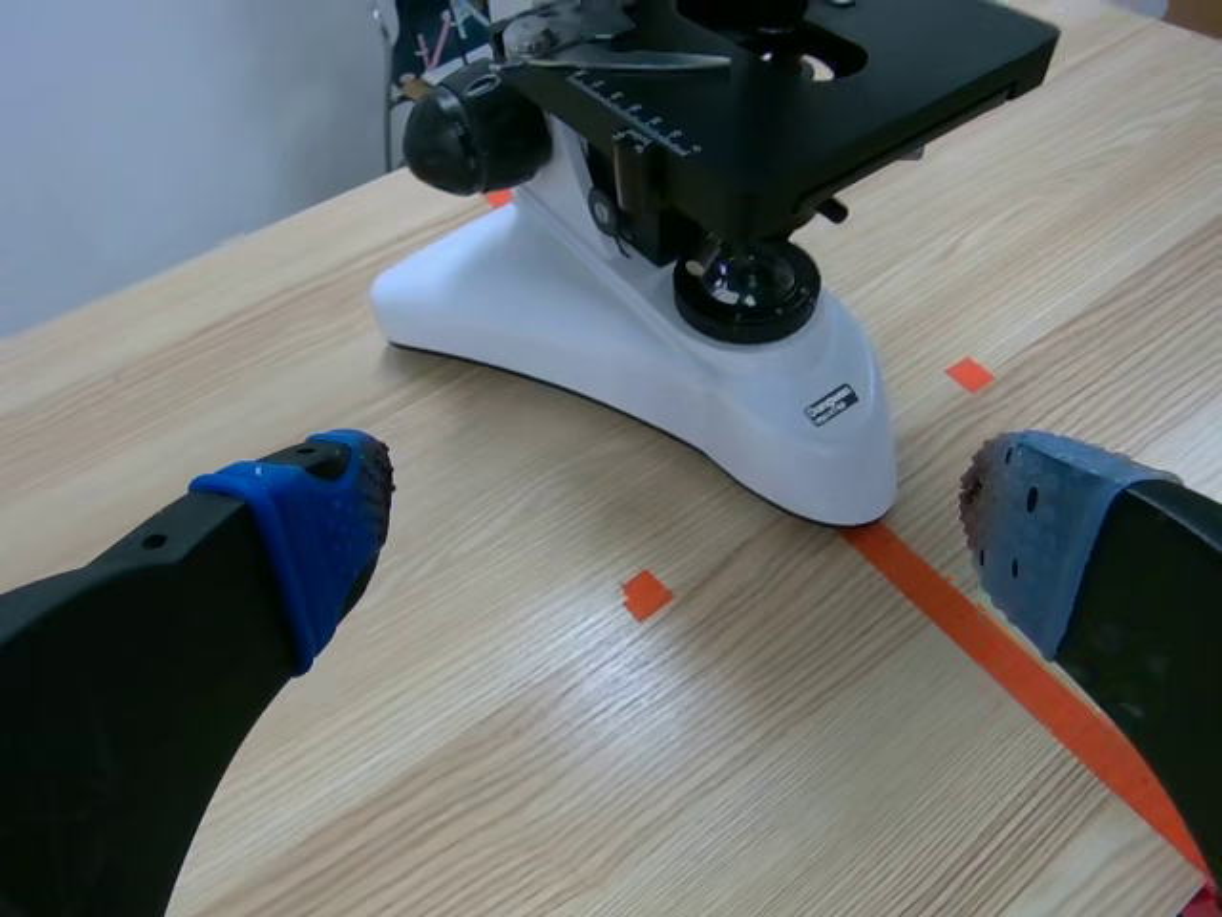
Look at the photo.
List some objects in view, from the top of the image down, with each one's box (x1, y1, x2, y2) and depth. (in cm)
white black microscope: [372, 0, 1058, 525]; 21.9 cm
orange tape: [945, 357, 995, 394]; 39.7 cm
orange tape: [842, 523, 1207, 871]; 28.8 cm
orange tape: [622, 569, 674, 623]; 33.5 cm

